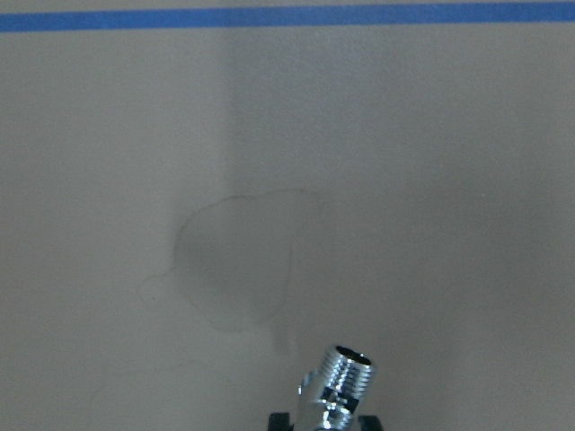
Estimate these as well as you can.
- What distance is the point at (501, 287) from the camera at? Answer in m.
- 0.208 m
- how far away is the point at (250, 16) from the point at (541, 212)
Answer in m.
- 0.179 m
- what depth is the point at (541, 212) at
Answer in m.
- 0.206 m
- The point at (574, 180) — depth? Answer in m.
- 0.205 m
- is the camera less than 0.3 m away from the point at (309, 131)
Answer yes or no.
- Yes
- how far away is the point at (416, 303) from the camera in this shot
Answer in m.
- 0.211 m
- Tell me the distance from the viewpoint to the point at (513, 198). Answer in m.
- 0.207 m
